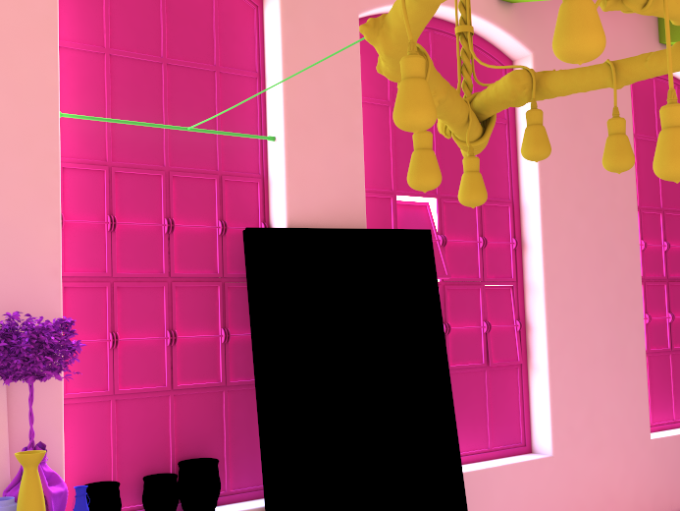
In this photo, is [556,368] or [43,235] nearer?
[43,235]

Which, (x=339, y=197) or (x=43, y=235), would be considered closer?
(x=43, y=235)

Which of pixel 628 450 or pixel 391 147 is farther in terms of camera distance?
pixel 628 450

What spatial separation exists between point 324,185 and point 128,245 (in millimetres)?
1159

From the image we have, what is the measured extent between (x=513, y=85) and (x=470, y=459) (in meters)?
3.41

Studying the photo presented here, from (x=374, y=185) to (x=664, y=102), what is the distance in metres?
3.25

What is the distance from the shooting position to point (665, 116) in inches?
76.1

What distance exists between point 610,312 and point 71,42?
4.12 m

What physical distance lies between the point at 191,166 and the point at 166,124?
261 mm

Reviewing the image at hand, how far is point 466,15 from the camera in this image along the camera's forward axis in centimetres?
321

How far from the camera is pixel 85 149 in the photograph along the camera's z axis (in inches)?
178

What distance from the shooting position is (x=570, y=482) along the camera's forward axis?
5963 millimetres

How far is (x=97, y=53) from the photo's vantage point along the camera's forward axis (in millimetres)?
4595

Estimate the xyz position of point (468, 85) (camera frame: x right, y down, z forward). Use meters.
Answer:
(0.48, -0.62, 3.20)

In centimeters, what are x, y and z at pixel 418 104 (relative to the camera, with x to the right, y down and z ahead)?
(18, -34, 195)

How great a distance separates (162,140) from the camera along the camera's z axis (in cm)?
475

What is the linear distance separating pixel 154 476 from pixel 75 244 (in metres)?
1.24

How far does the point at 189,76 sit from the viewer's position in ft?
16.0

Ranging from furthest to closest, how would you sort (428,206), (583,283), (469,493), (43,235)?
(583,283) > (428,206) > (469,493) > (43,235)

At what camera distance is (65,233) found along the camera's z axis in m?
4.41

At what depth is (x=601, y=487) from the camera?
20.1 ft

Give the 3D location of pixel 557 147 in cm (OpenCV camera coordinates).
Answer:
(156, -77, 618)

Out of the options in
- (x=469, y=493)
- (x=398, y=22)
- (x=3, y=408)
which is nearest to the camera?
(x=398, y=22)
